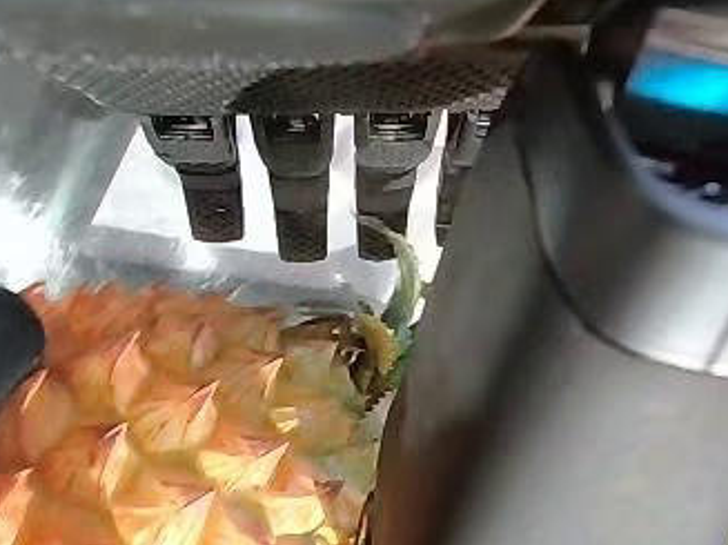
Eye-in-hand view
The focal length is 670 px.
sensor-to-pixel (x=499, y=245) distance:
6 centimetres
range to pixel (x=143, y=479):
10 centimetres
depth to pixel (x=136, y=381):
11 centimetres
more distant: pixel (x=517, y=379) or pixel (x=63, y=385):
pixel (x=63, y=385)
